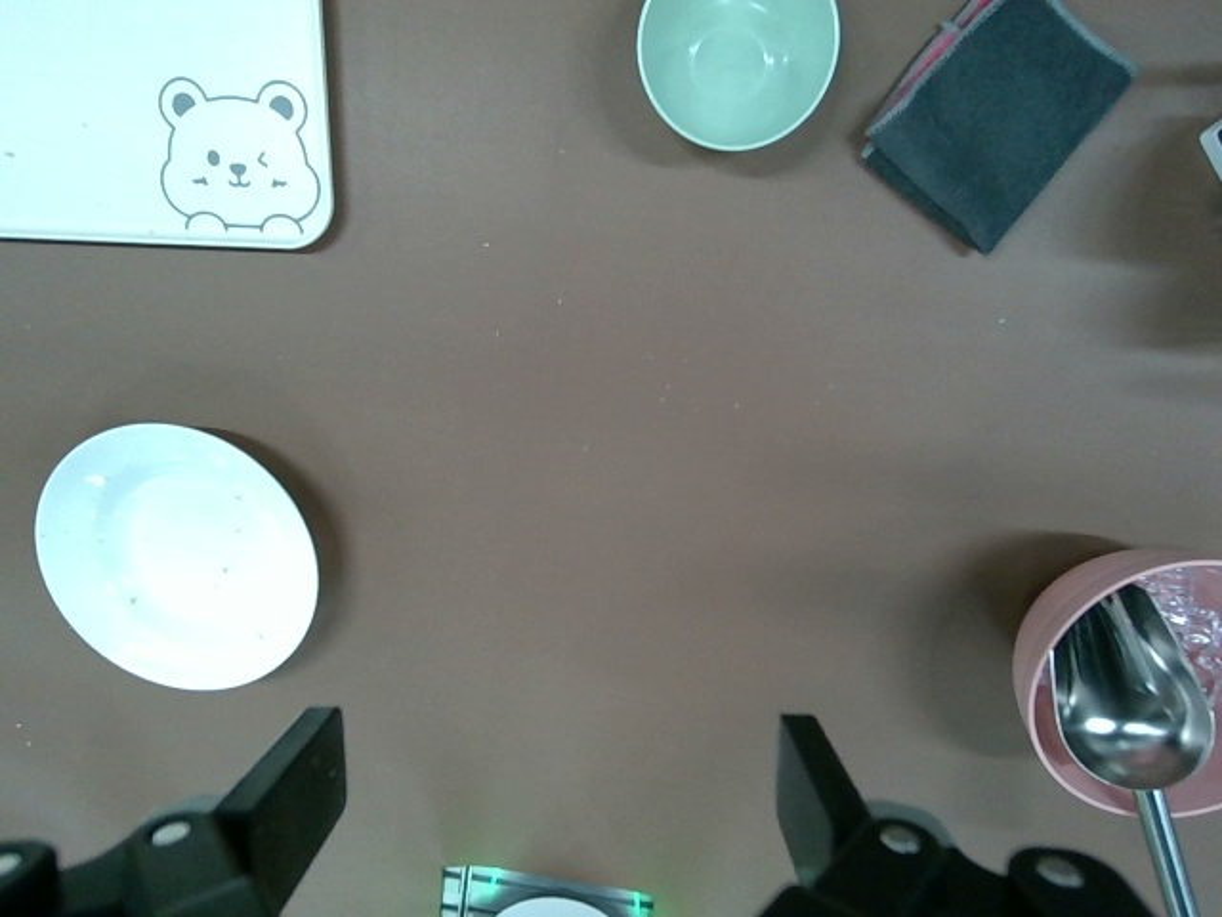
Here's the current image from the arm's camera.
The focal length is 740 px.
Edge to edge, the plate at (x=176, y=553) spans 22.7 cm.
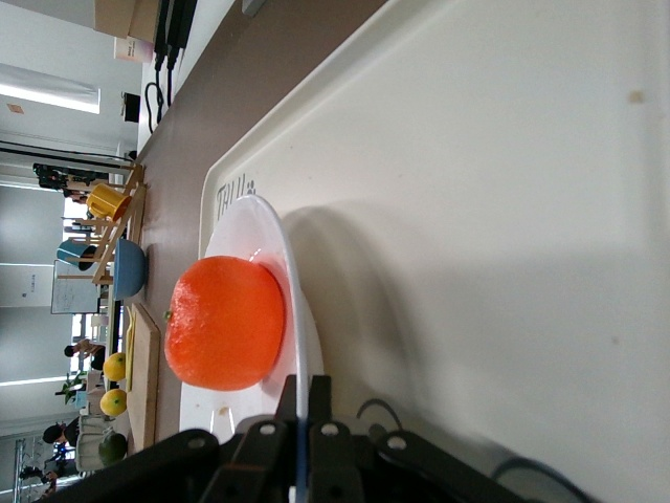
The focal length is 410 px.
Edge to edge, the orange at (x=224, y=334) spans 5.7 cm.
